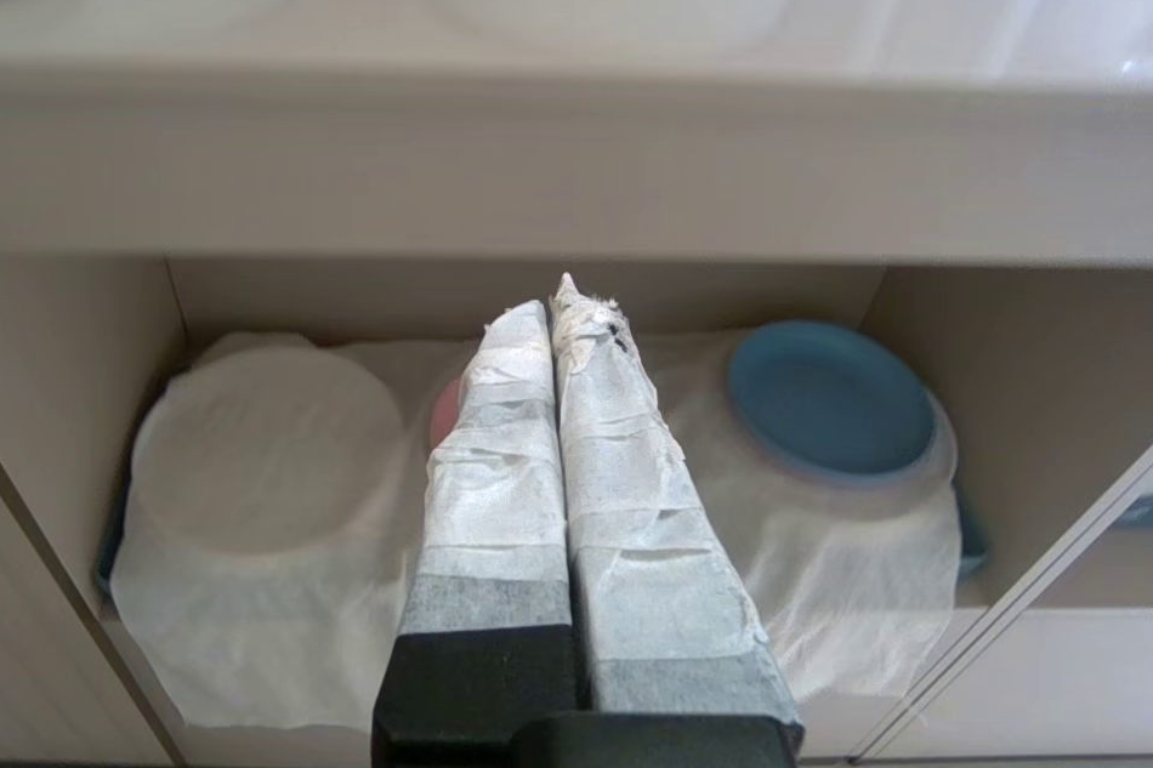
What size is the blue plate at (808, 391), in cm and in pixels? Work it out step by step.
Real span ≈ 18.7 cm
Edge pixels: (733, 354), (925, 450)
Span in the image = √((925 - 733)² + (450 - 354)²) = 215 px
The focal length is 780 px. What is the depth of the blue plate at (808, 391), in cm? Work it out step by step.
Depth = focal length × real span / span in the image = 780 × 18.7 / 215 = 67.8 cm
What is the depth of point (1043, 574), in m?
0.66
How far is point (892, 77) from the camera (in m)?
0.34
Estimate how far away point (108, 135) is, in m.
0.33
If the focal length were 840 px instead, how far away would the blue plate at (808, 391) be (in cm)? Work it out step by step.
Depth = focal length × real span / span in the image = 840 × 18.7 / 215 = 73.1 cm
